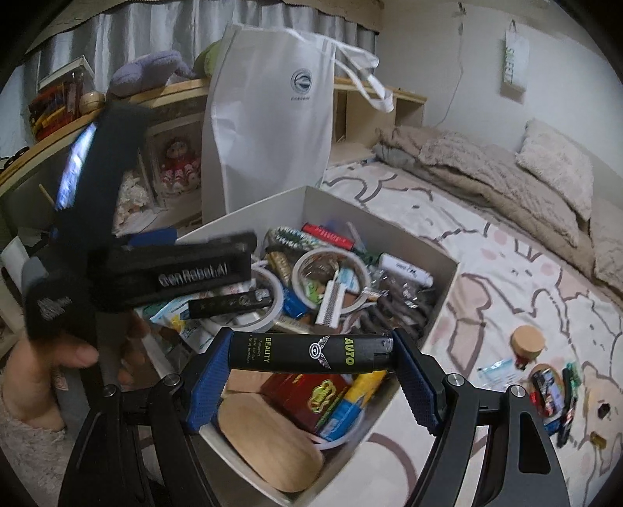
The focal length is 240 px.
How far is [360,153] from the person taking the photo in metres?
0.839

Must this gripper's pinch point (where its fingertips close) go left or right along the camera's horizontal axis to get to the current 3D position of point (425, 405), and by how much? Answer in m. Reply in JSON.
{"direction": "right", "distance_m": 0.037}

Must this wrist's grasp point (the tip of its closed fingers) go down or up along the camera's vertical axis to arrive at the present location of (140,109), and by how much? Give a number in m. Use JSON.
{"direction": "up", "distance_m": 0.114}

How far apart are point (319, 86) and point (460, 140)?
626mm

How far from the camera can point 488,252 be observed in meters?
0.460

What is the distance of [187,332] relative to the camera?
0.653 ft

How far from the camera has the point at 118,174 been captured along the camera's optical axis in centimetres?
7.7

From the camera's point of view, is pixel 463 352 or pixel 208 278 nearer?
pixel 208 278

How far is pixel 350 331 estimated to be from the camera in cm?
21.8

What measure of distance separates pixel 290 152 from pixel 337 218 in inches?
5.40

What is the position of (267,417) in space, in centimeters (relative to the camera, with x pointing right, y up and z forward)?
(-3.3, -10.6, 14.4)

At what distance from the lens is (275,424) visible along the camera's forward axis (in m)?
0.142

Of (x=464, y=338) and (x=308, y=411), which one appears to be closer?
(x=308, y=411)

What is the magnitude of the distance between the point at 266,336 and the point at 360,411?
12.3 centimetres

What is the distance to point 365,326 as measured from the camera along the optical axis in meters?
0.216

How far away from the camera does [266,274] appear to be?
0.253 m

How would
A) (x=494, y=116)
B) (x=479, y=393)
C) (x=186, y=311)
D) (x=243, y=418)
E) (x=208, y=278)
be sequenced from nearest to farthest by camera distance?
(x=479, y=393) → (x=208, y=278) → (x=243, y=418) → (x=186, y=311) → (x=494, y=116)

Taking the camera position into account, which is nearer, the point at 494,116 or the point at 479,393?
the point at 479,393

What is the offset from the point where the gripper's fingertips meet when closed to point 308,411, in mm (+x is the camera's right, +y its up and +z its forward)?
(-5, -74, 34)

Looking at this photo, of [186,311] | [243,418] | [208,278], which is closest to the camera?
[208,278]

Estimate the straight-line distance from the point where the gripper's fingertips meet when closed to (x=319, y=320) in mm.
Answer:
82

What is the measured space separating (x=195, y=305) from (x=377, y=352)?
0.166m

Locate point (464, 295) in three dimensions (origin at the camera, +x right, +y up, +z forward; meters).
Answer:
(0.270, -0.048, 0.367)

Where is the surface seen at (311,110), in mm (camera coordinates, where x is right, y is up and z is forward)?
(-4, 269, 348)

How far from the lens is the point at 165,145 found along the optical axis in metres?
0.445

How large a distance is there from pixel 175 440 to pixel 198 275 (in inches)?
2.98

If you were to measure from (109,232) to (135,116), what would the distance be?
5.7 cm
